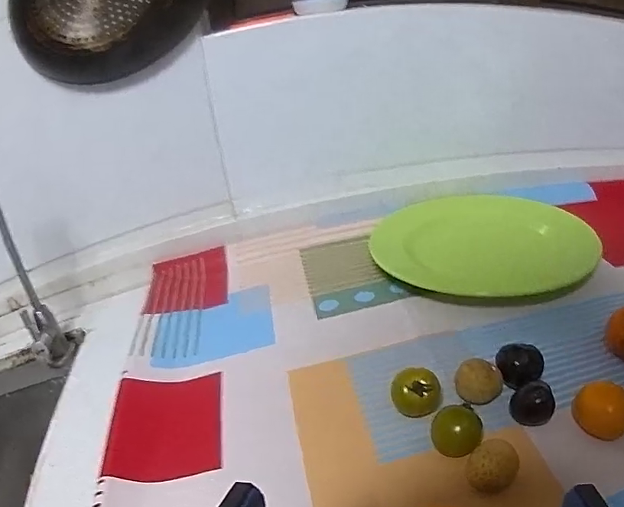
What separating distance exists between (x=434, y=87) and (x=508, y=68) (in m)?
0.092

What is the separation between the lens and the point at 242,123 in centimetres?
48.2

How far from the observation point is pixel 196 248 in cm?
51.2

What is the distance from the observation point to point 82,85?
0.438 metres

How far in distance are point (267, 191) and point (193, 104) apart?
128mm

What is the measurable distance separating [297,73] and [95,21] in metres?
0.215

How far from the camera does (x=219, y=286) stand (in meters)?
0.464

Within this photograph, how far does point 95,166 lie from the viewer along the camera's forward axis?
475mm

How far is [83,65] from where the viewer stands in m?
0.404

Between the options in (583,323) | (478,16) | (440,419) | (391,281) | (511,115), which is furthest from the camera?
(511,115)

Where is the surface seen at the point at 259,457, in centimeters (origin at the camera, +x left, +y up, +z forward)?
(3.4, -11.6, 25.5)

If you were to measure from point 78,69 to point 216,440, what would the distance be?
1.240 ft

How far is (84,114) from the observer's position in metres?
0.450

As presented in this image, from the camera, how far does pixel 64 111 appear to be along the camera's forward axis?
1.458 feet

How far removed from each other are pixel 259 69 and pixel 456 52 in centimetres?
20.7

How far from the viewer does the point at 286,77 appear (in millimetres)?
468

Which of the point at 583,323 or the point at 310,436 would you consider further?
the point at 583,323

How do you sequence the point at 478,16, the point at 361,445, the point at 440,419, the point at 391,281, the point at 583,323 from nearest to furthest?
1. the point at 440,419
2. the point at 361,445
3. the point at 583,323
4. the point at 391,281
5. the point at 478,16

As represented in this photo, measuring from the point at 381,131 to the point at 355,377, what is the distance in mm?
297

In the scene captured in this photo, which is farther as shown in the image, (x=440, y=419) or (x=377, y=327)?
(x=377, y=327)

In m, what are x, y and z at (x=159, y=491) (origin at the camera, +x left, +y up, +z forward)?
(0.097, -0.133, 0.244)

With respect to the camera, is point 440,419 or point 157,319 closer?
point 440,419

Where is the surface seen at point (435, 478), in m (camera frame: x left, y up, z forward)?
(-0.062, -0.115, 0.216)
